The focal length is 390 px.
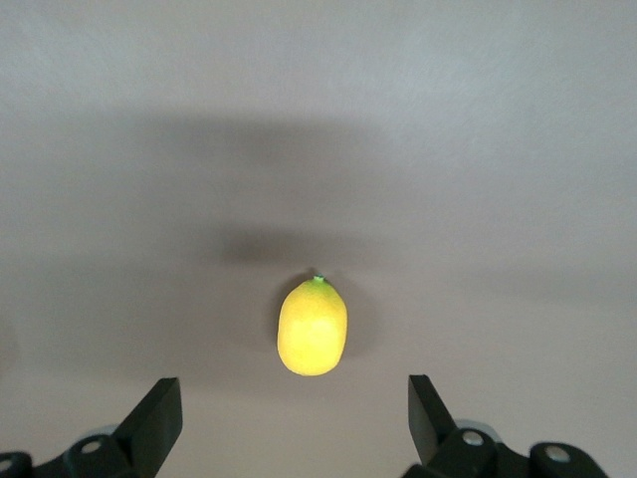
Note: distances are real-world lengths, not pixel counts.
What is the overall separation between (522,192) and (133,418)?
31.5 centimetres

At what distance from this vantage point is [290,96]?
30.8 centimetres

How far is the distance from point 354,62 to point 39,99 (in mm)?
267

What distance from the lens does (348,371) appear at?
0.39 m

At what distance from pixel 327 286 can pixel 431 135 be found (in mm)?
153

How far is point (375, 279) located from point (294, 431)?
0.20m

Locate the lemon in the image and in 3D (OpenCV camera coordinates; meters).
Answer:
(312,327), at (-0.007, 0.070, 0.313)

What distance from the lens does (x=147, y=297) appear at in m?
0.38

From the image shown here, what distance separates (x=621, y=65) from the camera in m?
0.28

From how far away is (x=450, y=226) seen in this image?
331 mm

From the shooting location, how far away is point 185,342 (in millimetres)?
389

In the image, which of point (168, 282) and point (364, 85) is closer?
point (364, 85)

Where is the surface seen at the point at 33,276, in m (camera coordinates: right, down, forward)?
(-0.285, 0.035, 0.378)

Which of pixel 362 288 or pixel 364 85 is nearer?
pixel 364 85

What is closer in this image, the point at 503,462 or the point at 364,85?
the point at 503,462

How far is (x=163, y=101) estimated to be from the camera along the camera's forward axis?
0.32 m

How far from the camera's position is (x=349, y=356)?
380 mm

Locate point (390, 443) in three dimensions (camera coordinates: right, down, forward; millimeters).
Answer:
(75, 218, 410)
